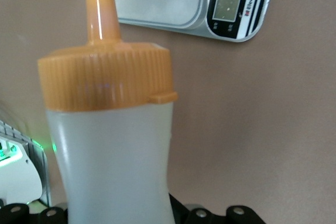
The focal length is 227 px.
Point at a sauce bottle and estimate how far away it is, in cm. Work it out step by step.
Pixel: (110, 166)
Edge pixels: (48, 121), (176, 99)
Size in the image = sqrt((176 - 48)^2 + (121 - 99)^2) = 130 px
Actual size: about 5.2 cm
Depth = focal length * actual size / size in the image = 227 * 5.2 / 130 = 9.1 cm
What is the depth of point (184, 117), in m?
0.29
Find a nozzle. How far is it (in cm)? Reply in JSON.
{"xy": [101, 9], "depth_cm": 9.2}
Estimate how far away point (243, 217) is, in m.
0.10
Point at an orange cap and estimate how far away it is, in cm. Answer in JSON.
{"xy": [104, 79], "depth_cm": 7.9}
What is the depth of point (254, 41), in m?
0.22
